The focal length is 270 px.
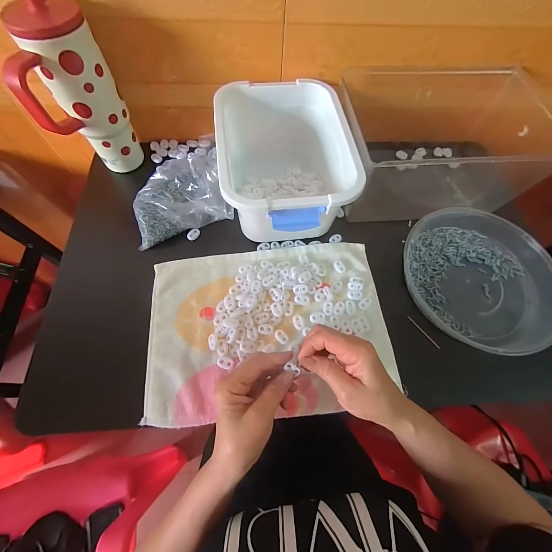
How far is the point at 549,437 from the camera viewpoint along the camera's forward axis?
36.02 inches

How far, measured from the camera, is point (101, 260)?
0.453m

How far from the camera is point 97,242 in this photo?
0.449 meters

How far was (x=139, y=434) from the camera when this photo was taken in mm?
1063

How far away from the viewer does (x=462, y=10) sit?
0.376m

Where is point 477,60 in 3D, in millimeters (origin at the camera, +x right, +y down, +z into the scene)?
(342, -366, 452)

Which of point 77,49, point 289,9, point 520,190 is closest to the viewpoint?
point 77,49

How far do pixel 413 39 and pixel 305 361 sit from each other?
0.495 metres

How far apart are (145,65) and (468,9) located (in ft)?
1.555

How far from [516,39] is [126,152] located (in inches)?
26.30

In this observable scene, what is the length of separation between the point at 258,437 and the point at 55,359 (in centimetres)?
32.3

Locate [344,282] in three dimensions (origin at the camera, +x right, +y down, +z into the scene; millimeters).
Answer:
(106, 10, 411)

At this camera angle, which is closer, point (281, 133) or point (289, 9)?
point (289, 9)

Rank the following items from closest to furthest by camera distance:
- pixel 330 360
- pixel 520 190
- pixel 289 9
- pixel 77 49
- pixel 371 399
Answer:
pixel 371 399, pixel 330 360, pixel 77 49, pixel 289 9, pixel 520 190

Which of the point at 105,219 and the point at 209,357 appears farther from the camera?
the point at 105,219

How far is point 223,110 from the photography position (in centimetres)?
41.7

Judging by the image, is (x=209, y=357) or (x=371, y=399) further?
(x=209, y=357)

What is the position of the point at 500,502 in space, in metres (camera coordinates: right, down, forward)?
(0.236, 0.238, 0.279)

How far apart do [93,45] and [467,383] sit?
1416 millimetres

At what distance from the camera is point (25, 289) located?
2.233 feet

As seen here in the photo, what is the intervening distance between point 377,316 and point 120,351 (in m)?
0.438

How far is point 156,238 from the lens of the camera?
424 mm

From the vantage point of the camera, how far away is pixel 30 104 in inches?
13.10
